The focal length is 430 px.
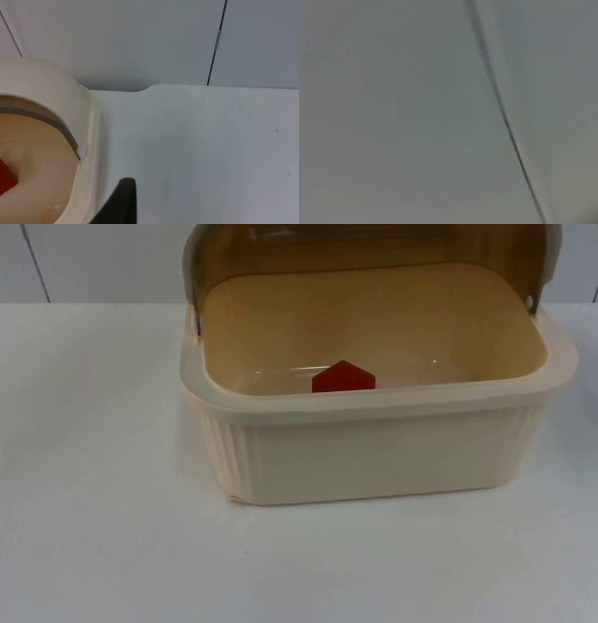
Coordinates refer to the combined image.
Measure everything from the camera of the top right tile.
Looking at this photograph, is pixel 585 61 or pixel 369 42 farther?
pixel 585 61

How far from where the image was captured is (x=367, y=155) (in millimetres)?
418

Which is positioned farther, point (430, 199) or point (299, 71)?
point (430, 199)

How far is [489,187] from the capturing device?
0.51m

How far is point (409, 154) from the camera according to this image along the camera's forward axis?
43.6cm

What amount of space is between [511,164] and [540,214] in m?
0.11

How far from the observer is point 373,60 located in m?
0.37

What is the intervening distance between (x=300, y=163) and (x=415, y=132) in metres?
0.11

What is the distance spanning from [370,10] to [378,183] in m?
0.18

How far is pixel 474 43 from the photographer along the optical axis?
0.40 m

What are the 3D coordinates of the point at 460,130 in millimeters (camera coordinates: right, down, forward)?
(12, 19, 449)

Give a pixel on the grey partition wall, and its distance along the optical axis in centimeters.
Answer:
[391,104], 39.8 centimeters

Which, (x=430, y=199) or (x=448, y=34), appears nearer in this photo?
(x=448, y=34)

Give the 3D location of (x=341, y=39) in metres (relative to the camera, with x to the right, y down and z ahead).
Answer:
(-0.083, -0.056, 0.353)

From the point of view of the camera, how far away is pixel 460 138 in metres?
0.45

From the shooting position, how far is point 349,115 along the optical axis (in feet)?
1.27

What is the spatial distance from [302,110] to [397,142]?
0.09 m

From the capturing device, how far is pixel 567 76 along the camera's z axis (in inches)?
18.48
